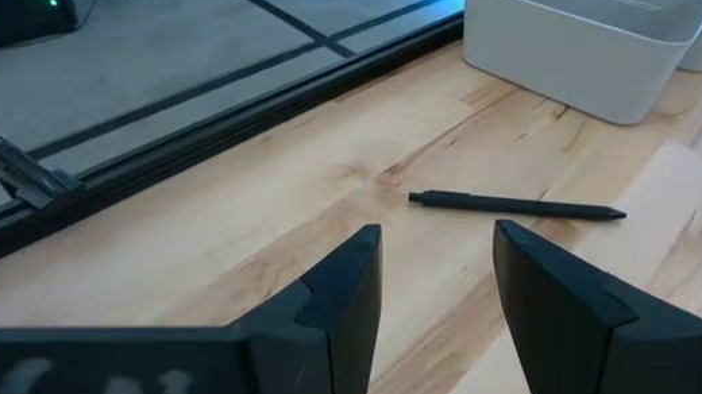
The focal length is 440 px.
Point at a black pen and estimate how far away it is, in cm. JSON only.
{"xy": [450, 200], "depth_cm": 29.0}
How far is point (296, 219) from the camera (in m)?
0.28
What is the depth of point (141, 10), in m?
2.30
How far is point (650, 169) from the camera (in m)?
0.33
